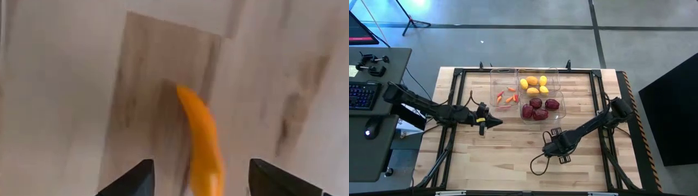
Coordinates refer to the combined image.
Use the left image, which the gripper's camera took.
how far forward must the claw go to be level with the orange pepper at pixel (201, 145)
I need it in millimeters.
16 mm
